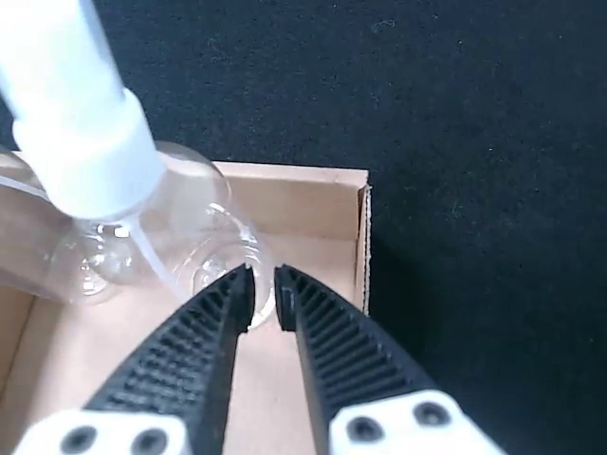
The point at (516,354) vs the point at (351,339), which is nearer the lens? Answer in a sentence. The point at (351,339) is nearer the lens.
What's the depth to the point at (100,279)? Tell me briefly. Depth: 20.4 cm.
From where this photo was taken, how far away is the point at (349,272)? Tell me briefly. Looks like 18.7 cm.
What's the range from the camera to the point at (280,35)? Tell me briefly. Somewhere near 24.8 cm.
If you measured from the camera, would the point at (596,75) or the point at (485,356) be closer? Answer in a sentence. The point at (485,356) is closest.
